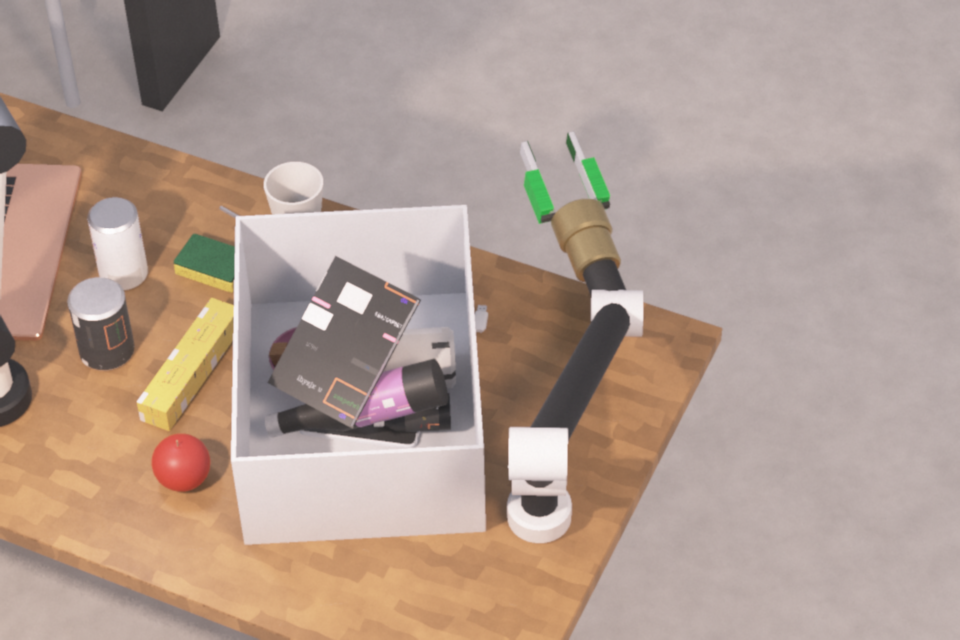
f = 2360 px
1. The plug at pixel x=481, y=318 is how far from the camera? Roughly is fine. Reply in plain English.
The plug at pixel x=481, y=318 sits about 315 centimetres away.
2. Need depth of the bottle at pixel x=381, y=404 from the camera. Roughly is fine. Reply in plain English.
Maybe 294 centimetres.
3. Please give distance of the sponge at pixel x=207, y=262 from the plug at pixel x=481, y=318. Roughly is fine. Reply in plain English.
Roughly 38 centimetres.
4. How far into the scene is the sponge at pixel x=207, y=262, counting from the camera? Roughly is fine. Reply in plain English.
320 centimetres.
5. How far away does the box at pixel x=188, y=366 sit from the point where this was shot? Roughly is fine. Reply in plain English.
About 306 centimetres from the camera.
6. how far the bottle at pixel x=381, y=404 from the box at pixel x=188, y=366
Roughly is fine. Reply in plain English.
Approximately 29 centimetres.
